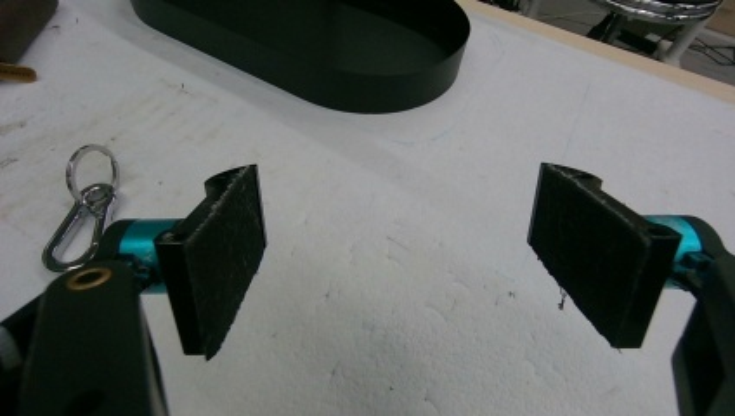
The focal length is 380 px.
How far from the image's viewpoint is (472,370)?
15.1 cm

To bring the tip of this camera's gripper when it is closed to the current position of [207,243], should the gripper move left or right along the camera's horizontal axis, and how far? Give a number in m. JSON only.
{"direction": "left", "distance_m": 0.043}

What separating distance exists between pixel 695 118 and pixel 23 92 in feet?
1.509

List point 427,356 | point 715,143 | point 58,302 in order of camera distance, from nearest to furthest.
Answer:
1. point 58,302
2. point 427,356
3. point 715,143

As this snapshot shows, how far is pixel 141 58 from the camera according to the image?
0.268 meters

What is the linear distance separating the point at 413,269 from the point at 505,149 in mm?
109

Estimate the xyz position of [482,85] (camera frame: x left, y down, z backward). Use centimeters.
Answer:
(-8.7, -9.2, -27.9)

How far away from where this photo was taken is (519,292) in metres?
0.175

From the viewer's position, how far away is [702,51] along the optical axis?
1.689 metres

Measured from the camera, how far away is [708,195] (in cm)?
22.5

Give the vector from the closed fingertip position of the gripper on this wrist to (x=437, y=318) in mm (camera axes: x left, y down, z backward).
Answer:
(-22, 39, -52)

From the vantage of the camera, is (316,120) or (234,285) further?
(316,120)

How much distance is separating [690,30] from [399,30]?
147.6 cm

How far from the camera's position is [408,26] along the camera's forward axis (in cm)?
31.8

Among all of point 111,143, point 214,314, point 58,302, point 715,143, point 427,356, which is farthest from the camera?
point 715,143

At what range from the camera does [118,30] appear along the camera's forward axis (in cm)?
28.8

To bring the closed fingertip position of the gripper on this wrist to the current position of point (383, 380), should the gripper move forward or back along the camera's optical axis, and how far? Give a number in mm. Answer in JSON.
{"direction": "forward", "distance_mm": 34}

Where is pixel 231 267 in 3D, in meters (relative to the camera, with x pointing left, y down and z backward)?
(0.033, 0.014, -0.091)

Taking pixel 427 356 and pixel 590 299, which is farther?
pixel 427 356

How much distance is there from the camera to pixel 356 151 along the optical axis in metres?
0.225

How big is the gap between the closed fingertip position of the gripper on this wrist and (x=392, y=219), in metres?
0.084

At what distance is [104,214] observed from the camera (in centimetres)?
18.2

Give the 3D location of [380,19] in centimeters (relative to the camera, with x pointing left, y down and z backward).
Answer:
(-1.3, -16.3, -32.4)

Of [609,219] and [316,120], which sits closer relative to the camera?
[609,219]

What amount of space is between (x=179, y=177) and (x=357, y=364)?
0.136 metres

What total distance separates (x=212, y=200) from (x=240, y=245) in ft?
0.046

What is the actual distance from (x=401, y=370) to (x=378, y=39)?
10.08 inches
